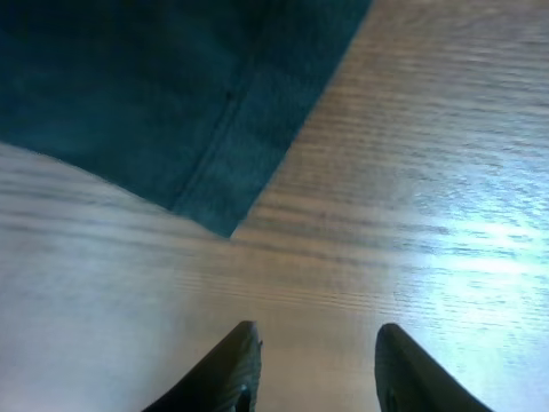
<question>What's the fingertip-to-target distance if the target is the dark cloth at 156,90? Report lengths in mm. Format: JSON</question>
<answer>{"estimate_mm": 91}</answer>
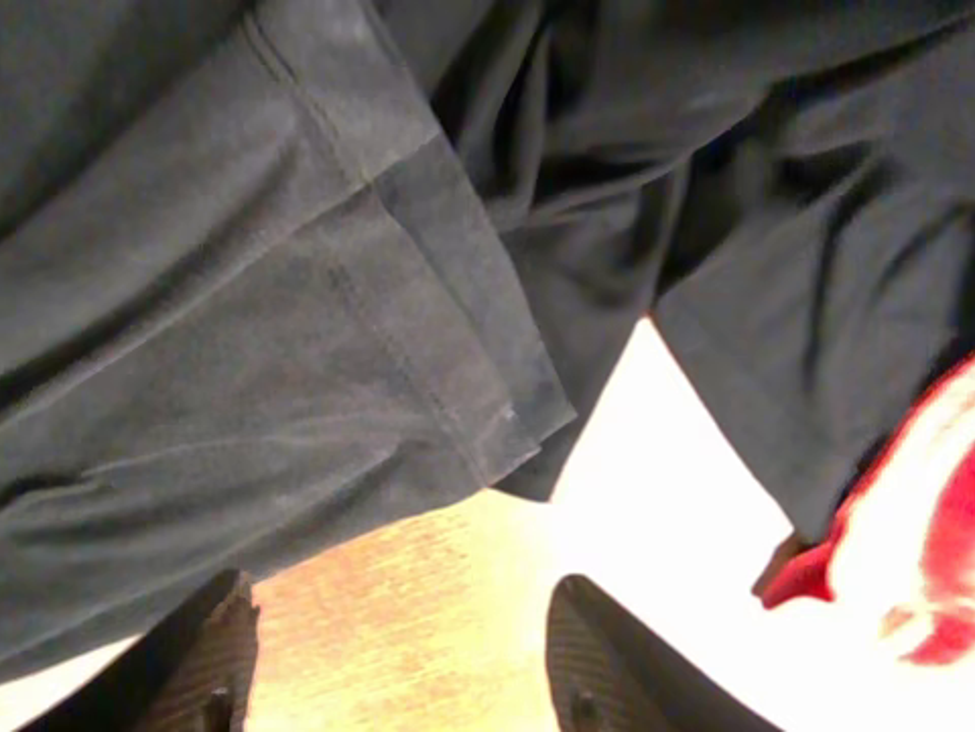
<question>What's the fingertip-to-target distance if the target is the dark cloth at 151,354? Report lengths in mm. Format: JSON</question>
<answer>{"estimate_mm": 143}</answer>
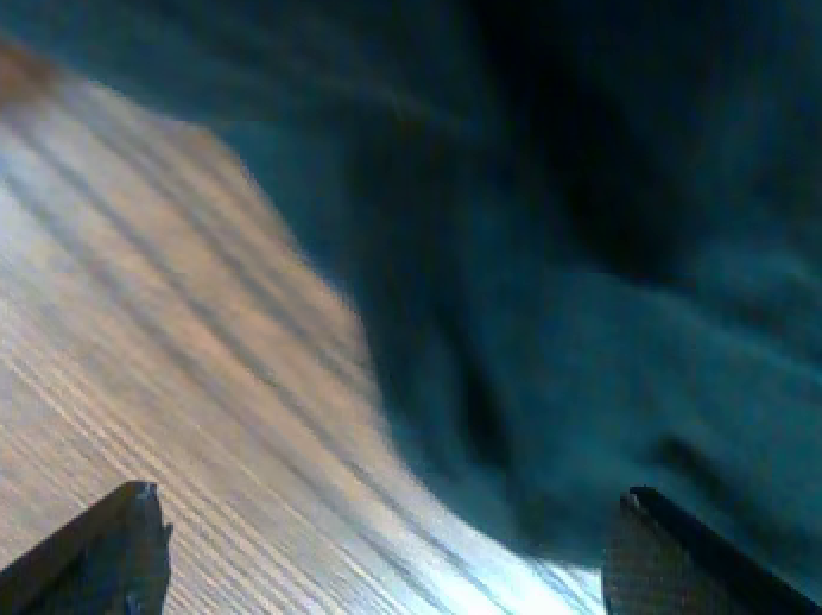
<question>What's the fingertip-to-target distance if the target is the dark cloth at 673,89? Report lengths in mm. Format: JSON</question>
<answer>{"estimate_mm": 91}</answer>
